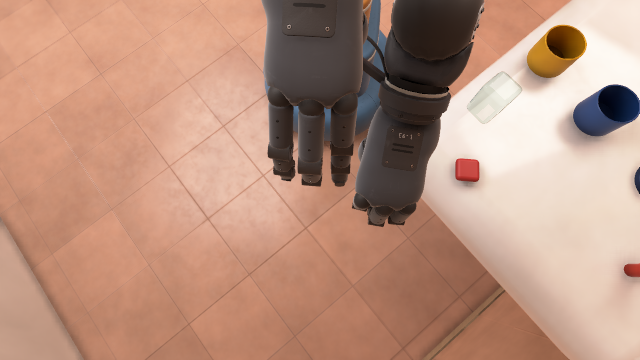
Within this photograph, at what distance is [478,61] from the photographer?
164.7 cm

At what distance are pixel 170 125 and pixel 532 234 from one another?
1.51m

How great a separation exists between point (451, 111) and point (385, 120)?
0.34 m

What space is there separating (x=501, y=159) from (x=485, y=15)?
143.8 centimetres

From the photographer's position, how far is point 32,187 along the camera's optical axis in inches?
61.80

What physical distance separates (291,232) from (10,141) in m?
1.37

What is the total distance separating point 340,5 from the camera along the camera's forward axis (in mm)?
220

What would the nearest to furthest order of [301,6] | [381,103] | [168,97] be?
1. [301,6]
2. [381,103]
3. [168,97]

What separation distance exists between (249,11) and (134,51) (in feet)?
1.94

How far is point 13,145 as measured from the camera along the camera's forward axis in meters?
1.62

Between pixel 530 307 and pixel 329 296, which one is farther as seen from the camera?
pixel 329 296

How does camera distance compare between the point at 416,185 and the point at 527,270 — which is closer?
the point at 416,185

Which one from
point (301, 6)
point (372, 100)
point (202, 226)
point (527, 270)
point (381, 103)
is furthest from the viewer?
point (202, 226)

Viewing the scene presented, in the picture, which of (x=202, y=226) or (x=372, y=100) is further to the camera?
(x=202, y=226)

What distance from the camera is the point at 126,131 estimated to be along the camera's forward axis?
1619 millimetres

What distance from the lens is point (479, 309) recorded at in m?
1.37

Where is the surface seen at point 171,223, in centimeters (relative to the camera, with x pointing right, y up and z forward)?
(-63.4, -18.6, 151.2)

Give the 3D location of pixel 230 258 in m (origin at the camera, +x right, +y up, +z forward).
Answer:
(-0.371, -0.326, 1.469)

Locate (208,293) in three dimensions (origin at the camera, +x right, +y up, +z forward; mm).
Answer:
(-453, -461, 1438)

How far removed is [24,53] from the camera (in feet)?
5.69

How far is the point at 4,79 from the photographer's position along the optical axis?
5.591 feet

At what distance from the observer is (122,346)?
1.40 meters

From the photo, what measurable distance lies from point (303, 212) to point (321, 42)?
51.26 inches
